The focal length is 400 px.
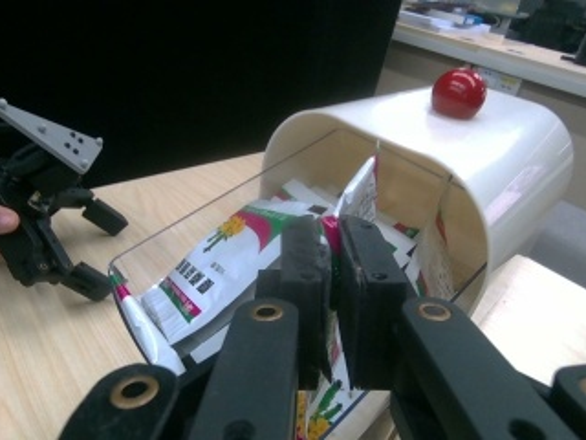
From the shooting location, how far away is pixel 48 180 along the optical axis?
0.975ft

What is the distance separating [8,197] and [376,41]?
127.5 centimetres

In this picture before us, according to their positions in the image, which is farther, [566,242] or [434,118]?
[566,242]

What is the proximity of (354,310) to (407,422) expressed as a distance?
0.02 m

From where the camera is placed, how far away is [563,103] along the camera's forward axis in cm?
131.0

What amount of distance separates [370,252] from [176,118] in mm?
902

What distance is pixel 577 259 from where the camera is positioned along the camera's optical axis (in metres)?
1.66

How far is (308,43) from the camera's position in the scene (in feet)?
3.63

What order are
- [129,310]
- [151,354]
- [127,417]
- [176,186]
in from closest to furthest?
[127,417]
[151,354]
[129,310]
[176,186]

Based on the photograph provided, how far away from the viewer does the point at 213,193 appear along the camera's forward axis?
508mm

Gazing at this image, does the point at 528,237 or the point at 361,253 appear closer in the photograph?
the point at 361,253

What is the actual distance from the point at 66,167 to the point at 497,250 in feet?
0.94

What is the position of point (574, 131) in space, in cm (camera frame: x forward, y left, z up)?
(131.1, -92.5, 29.3)

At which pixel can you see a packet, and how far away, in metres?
(217, 255), 0.183 metres

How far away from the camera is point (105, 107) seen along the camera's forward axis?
2.553 ft

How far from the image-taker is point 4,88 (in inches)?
25.36

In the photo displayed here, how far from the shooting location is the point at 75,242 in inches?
15.39

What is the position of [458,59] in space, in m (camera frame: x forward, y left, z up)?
(1.488, -0.619, 0.599)
